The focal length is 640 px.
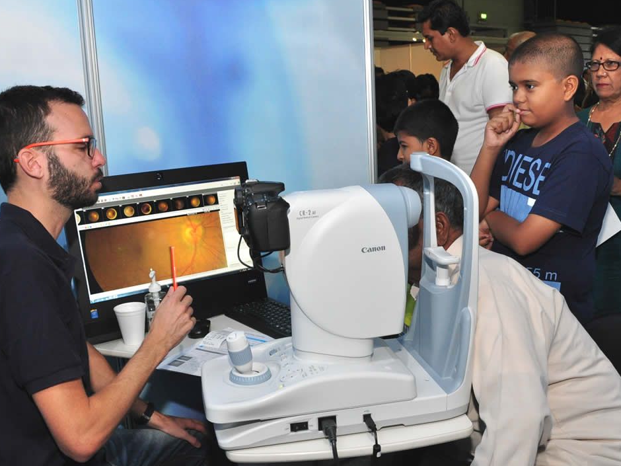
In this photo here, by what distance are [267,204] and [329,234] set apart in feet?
0.40

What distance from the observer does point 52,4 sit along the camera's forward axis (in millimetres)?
1881

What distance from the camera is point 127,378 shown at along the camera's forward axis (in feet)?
4.23

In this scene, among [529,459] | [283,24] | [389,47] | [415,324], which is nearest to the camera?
[529,459]

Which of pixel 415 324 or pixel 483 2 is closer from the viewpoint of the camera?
pixel 415 324

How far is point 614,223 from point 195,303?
1.26 meters

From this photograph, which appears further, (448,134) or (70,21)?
(448,134)

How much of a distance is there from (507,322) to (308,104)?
1401mm

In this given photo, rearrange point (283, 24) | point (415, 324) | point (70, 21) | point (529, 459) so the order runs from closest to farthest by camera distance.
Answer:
point (529, 459)
point (415, 324)
point (70, 21)
point (283, 24)

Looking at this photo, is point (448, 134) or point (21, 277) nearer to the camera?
point (21, 277)

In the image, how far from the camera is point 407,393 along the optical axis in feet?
3.83

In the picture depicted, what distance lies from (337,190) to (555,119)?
925 mm

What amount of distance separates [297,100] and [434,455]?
1.36 m

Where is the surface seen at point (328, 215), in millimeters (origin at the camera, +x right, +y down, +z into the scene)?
(31, -31, 1123)

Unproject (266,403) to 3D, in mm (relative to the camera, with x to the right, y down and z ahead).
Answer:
(-76, 296, 1107)

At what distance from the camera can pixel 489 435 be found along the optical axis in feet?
3.71

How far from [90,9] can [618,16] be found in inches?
401

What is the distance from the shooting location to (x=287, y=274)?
113cm

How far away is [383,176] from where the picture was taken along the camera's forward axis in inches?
59.1

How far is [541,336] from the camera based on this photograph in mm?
1246

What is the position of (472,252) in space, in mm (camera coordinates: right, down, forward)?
(286, 34, 1127)

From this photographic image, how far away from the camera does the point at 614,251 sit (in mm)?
2238

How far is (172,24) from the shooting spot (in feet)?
6.82
